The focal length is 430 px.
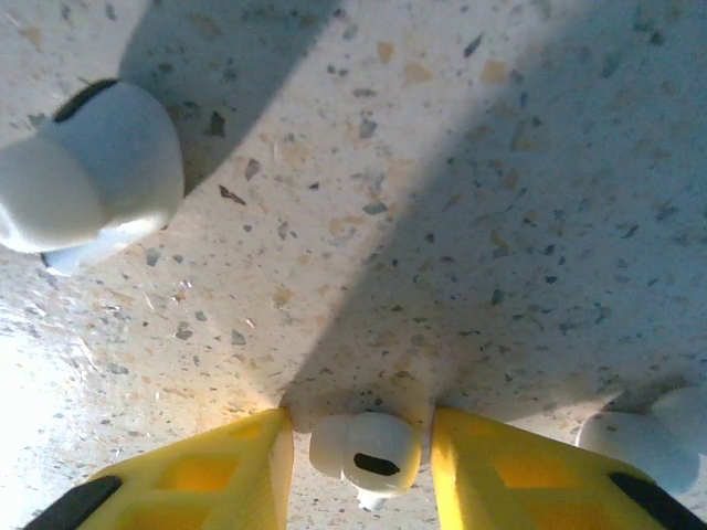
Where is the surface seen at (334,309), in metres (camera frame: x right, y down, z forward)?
(-0.004, 0.007, 0.074)

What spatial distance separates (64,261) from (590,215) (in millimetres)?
77

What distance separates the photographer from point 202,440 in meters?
0.075

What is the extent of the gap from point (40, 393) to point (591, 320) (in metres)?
0.109

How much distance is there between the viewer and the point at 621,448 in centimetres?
7.9

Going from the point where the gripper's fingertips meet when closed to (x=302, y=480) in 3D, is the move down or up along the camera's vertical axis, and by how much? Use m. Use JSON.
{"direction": "down", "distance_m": 0.018}

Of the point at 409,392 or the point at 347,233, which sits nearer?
the point at 347,233

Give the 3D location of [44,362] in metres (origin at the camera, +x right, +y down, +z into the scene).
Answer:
(-0.061, 0.018, 0.084)

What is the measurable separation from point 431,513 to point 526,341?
65mm

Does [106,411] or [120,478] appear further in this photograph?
[106,411]

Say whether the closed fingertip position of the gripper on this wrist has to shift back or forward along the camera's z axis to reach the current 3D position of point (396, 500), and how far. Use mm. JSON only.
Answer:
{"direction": "forward", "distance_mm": 18}

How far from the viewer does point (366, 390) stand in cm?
8.6

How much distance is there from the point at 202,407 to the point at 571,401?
0.076m

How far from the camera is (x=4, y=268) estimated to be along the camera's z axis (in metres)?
0.071

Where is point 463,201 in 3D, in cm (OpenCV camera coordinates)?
(1.6, -1.0, 6.2)

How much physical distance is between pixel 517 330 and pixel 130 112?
6.7 cm

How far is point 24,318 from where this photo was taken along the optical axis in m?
0.077

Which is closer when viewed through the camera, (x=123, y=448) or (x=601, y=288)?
(x=601, y=288)

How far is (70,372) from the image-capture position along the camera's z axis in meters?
0.085

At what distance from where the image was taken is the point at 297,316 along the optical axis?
0.075 m

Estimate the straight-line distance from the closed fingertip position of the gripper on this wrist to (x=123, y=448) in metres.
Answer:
0.056

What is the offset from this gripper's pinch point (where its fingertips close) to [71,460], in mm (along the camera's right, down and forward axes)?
(-70, 12, 11)

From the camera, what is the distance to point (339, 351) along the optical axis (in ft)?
0.263

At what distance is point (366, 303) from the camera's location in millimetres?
73

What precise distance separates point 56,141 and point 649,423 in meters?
0.102
